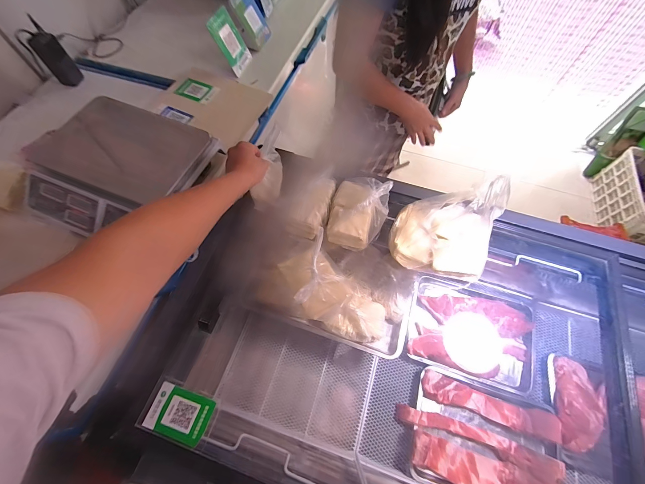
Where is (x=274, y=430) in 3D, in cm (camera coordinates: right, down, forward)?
(-13.6, 53.8, 80.5)

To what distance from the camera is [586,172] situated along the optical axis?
6.998 ft

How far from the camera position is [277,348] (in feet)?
3.108

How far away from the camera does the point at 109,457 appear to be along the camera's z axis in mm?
523

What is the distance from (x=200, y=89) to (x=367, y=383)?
1075 millimetres

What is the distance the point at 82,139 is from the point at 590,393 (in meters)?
1.629

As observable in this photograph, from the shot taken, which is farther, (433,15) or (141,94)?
(141,94)

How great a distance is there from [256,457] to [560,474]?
791 millimetres

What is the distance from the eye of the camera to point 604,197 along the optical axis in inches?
75.22

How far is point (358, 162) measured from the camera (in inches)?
39.44

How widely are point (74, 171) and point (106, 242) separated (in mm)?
667

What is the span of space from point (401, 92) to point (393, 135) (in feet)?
0.516

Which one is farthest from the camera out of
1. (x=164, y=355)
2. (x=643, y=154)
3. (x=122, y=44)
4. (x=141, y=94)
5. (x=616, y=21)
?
(x=643, y=154)

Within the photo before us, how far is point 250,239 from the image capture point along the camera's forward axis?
0.727m

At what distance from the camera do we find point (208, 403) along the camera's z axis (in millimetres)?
559

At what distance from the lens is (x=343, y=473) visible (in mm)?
721

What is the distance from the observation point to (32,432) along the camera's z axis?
0.172m

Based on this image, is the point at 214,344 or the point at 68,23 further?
the point at 68,23

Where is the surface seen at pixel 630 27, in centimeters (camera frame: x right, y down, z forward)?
(172.8, -120.4, 158.1)

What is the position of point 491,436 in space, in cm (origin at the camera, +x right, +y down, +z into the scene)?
(49.1, 56.3, 81.7)

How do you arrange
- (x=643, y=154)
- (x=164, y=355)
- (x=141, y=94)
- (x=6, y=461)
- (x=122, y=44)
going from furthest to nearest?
(x=643, y=154)
(x=122, y=44)
(x=141, y=94)
(x=164, y=355)
(x=6, y=461)

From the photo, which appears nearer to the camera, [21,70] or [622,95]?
[21,70]

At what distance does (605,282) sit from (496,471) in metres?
0.587
